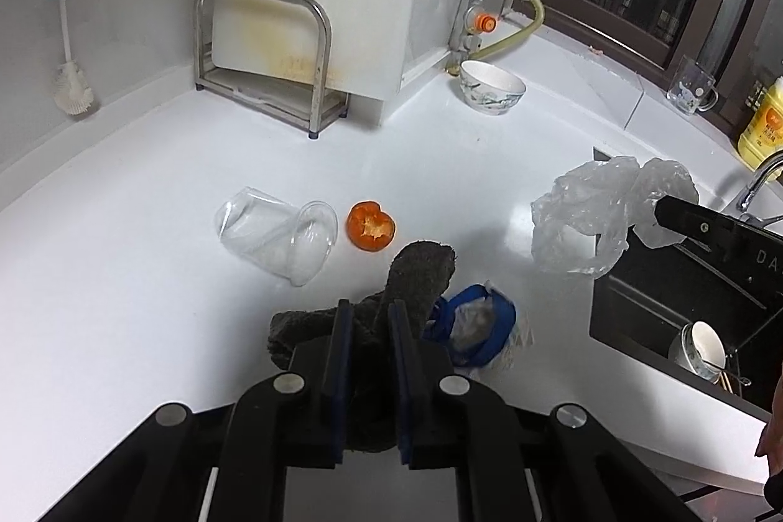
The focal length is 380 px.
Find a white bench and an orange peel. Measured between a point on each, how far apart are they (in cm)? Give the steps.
White bench: pixel (91, 271), depth: about 26.6 cm
Orange peel: pixel (371, 226), depth: about 33.5 cm
Offset across the image: about 24.8 cm
Depth offset = 33.5 - 26.6 = 6.9 cm
Total distance = sqrt(offset across the image^2 + depth offset^2) = sqrt(24.8^2 + 6.9^2) = 25.7 cm
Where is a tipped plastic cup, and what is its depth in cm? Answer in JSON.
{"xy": [278, 233], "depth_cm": 34.2}
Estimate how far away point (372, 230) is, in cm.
33.4
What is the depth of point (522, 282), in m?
0.353
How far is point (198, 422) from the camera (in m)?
0.068
